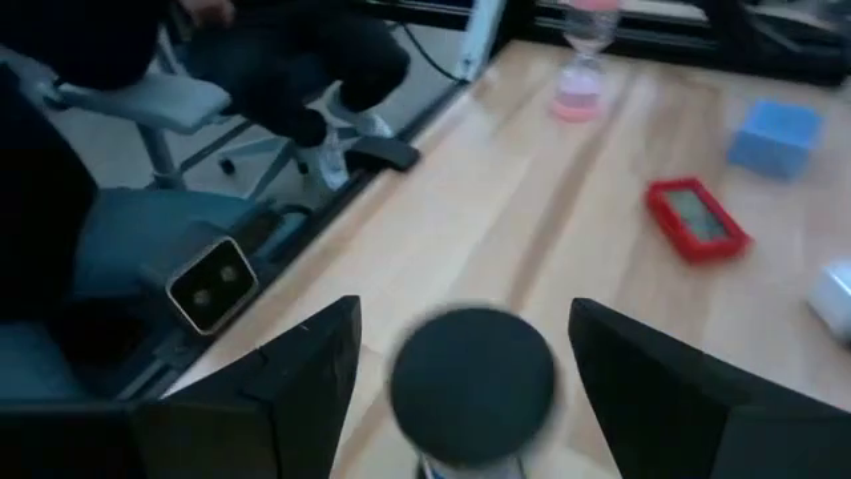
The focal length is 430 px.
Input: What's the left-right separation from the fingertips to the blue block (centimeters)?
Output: 22.7 centimeters right
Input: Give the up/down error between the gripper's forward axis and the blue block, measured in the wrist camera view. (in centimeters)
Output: 1.8 centimeters up
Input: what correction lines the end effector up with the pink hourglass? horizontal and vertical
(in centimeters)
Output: 11.4 centimeters right, 4.3 centimeters up
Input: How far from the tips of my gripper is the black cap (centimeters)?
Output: 1.7 centimeters
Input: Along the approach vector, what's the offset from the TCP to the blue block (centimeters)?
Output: 20.2 centimeters
